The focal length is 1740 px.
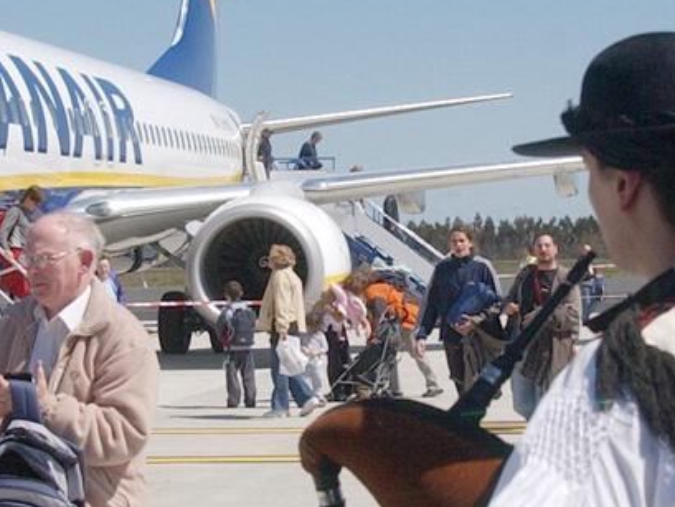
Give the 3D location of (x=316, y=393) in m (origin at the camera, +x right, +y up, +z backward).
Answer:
(-0.20, -1.31, -16.21)

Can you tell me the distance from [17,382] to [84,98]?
1885 centimetres

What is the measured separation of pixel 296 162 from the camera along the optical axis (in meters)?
39.9

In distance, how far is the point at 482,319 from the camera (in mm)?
11513

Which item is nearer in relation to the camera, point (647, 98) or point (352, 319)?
point (647, 98)

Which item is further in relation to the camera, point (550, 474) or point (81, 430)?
point (81, 430)

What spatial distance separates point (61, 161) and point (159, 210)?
4.78 feet

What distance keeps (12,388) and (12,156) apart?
15547mm

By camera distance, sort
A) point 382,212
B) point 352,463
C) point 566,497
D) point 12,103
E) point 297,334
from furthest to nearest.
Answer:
point 382,212
point 12,103
point 297,334
point 352,463
point 566,497

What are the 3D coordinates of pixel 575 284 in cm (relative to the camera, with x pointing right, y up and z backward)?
(34, -5, -252)

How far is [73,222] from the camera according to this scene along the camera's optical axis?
4.66 meters

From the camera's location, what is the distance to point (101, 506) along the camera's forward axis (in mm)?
4524

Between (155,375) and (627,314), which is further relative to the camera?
(155,375)

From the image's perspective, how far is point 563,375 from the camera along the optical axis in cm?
179

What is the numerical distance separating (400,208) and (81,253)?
905 inches

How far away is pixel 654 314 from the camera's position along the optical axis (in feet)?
6.05

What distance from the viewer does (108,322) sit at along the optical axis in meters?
4.53

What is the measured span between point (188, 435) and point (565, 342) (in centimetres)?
394

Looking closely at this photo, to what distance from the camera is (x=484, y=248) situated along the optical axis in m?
57.1

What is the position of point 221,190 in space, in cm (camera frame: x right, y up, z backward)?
(-147, 80, -2218)

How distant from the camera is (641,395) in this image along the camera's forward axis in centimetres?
174

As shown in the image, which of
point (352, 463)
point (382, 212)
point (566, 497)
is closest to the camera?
point (566, 497)

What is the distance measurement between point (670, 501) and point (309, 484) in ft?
29.4
